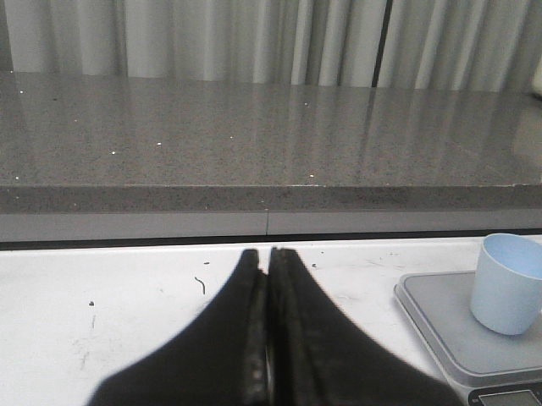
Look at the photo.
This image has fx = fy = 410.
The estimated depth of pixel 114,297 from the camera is 19.4 in.
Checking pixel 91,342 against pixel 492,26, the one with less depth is pixel 91,342.
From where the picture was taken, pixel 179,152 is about 25.9 in away.
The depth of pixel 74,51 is 42.7 in.
